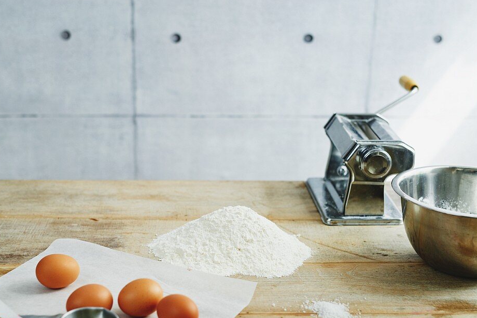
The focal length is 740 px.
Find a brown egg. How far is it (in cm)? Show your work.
Pixel: (140, 298)
Edges: (120, 306), (161, 288)
Size in pixels = √((161 - 120)² + (306 - 288)²) = 45 px
Physical size ≈ 5.5 cm
Distance = focal length · physical size / size in pixels = 740 · 5.5 / 45 = 90.4 cm
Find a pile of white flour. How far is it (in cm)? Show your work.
Pixel: (233, 245)
Edges: (148, 244), (310, 250)
Size in pixels = √((310 - 148)² + (250 - 244)²) = 162 px
Physical size ≈ 23.1 cm
Distance = focal length · physical size / size in pixels = 740 · 23.1 / 162 = 105.5 cm
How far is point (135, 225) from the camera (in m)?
1.15
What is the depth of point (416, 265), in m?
1.04
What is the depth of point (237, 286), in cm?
96.9
